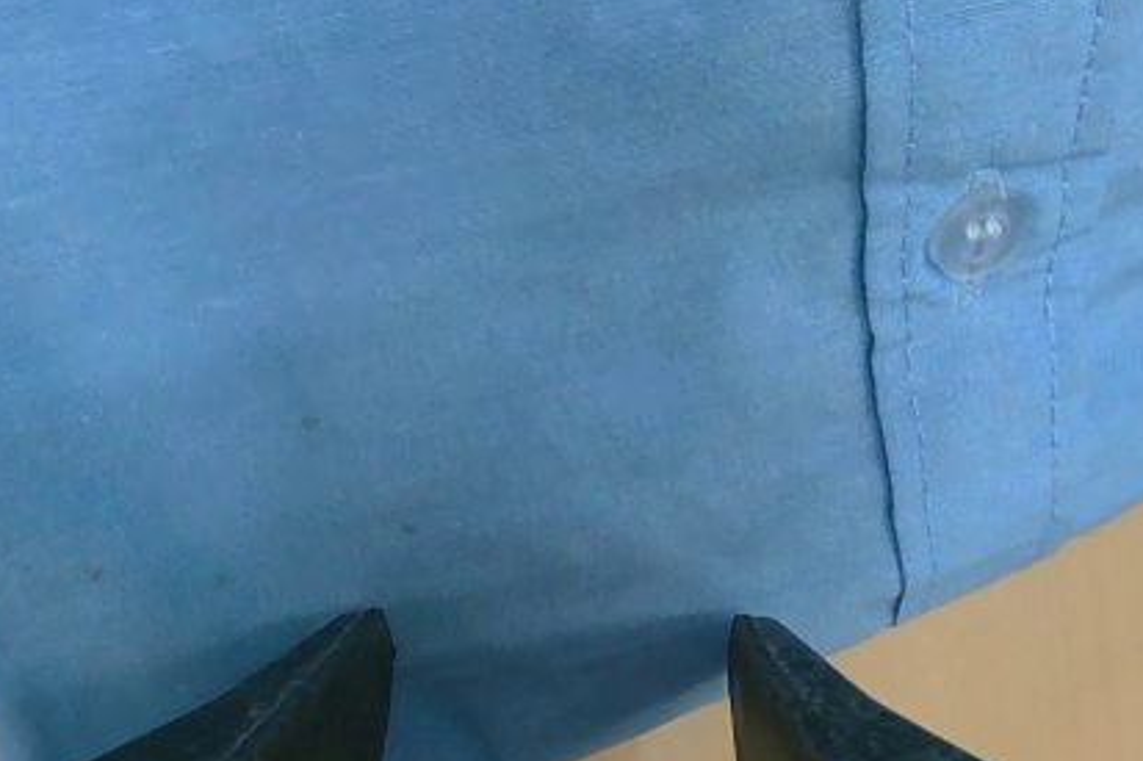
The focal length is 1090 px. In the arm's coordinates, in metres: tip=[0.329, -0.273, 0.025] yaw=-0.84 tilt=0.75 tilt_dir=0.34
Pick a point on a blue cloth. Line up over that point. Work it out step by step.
Blue cloth: at (242, 239)
Where the gripper would land: (554, 636)
Offset right in the picture: about -0.038 m
Offset up in the picture: about 0.052 m
Picture right, in the arm's axes = (cos(yaw), sin(yaw)) = (cos(-0.84), sin(-0.84)) = (0.667, -0.745)
Picture up, in the arm's axes = (-sin(yaw), cos(yaw)) = (0.745, 0.667)
Move = offset right * picture right + offset up * picture up = -0.038 * (0.667, -0.745) + 0.052 * (0.745, 0.667) = (0.013, 0.063) m
Target = tip + move = (0.329, -0.273) + (0.013, 0.063) = (0.342, -0.210) m
Length of the move = sqrt(0.013^2 + 0.063^2) = 0.064 m
Already lined up (within 0.02 m)? 0.064 >= 0.02, so no
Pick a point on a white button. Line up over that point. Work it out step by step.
White button: at (981, 233)
Where the gripper would land: (554, 636)
Offset right in the picture: about 0.058 m
Offset up in the picture: about 0.054 m
Picture right, in the arm's axes = (cos(yaw), sin(yaw)) = (cos(-0.84), sin(-0.84)) = (0.667, -0.745)
Picture up, in the arm's axes = (-sin(yaw), cos(yaw)) = (0.745, 0.667)
Move = offset right * picture right + offset up * picture up = 0.058 * (0.667, -0.745) + 0.054 * (0.745, 0.667) = (0.079, -0.007) m
Target = tip + move = (0.329, -0.273) + (0.079, -0.007) = (0.408, -0.280) m
Length of the move = sqrt(0.079^2 + (-0.007)^2) = 0.079 m
Already lined up (within 0.02 m)? 0.079 >= 0.02, so no
